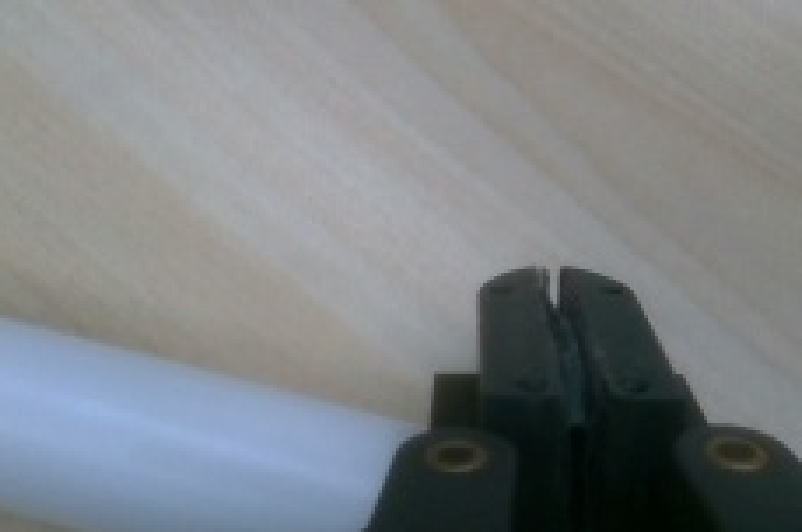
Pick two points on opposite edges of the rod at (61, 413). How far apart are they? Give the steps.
Actual size ≈ 2.5 cm
Edges: (35, 516), (81, 340)
Size in the image = √((81 - 35)² + (516 - 340)²) = 182 px
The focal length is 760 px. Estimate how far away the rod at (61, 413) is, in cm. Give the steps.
Depth = focal length · actual size / size in the image = 760 · 2.5 / 182 = 10.4 cm
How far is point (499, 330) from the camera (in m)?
0.088
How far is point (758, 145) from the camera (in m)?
0.147
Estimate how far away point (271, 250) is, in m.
0.134
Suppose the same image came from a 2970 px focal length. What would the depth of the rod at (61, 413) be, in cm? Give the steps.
Depth = focal length · actual size / size in the image = 2970 · 2.5 / 182 = 40.8 cm
